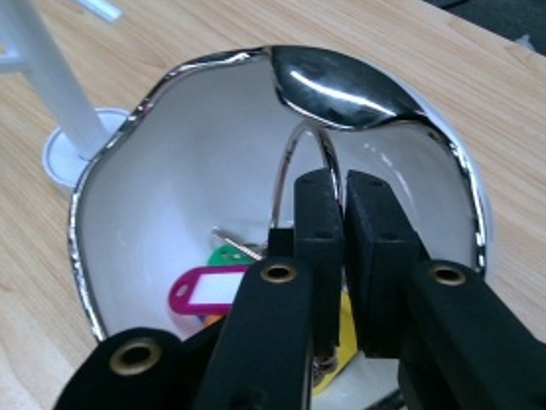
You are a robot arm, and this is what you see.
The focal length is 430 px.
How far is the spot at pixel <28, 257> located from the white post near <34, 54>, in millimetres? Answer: 108
